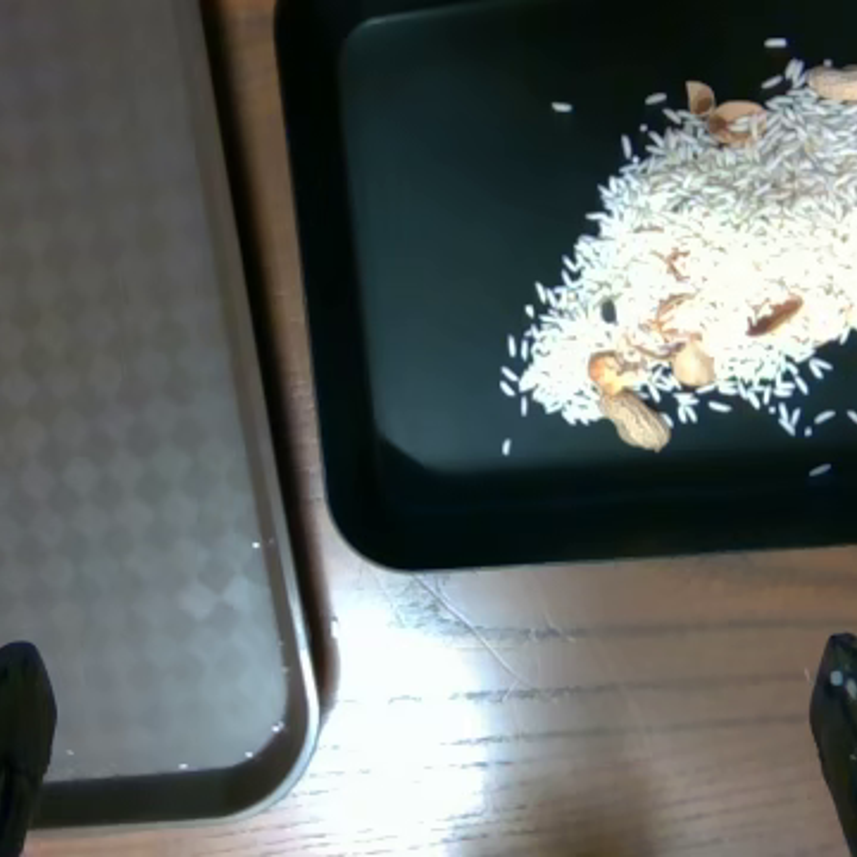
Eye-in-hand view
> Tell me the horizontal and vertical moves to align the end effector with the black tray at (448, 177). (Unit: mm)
right: 9 millimeters and up: 39 millimeters
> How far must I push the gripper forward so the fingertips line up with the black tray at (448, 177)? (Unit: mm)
196 millimeters
